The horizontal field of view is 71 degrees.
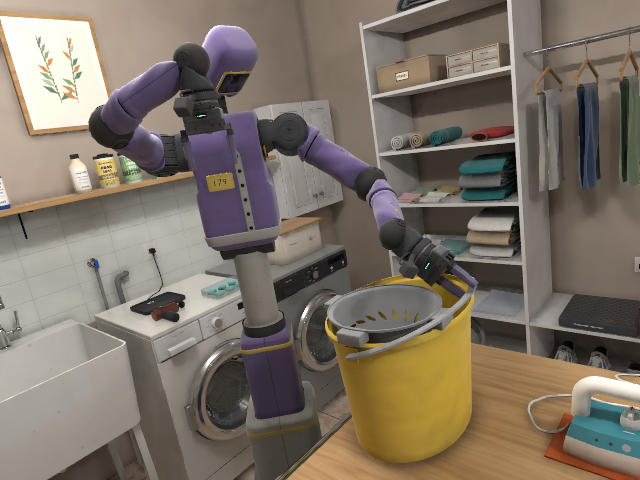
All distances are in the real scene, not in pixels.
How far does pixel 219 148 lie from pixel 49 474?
1315mm

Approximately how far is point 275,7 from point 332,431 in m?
2.773

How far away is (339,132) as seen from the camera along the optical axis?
3207mm

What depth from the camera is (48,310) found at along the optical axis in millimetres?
2021

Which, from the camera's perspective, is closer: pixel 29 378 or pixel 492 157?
pixel 29 378

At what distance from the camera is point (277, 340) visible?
3.945 feet

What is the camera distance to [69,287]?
2.083 meters

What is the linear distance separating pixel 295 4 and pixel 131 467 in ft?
9.960

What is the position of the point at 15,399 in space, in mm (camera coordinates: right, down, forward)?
(-974, 510, 1425)

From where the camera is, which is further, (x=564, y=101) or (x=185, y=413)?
(x=564, y=101)

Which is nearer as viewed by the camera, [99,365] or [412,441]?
[412,441]

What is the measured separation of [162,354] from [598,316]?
1.967 m

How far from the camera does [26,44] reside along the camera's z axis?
190.3 centimetres

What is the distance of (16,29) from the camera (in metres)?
1.874

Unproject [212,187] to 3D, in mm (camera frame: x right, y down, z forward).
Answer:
(-263, -128, 1089)

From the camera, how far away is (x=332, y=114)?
3202 mm

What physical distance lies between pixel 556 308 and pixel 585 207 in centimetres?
54.7

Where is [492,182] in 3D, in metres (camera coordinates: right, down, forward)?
(0.850, -0.283, 2.193)

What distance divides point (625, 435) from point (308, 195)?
7.961 ft

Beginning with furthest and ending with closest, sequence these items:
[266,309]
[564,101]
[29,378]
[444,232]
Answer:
[444,232] → [564,101] → [29,378] → [266,309]

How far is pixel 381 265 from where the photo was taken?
10.826ft

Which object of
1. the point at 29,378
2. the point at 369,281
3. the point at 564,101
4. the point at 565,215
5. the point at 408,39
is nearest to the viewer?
the point at 29,378

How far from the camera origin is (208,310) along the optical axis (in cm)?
194.1
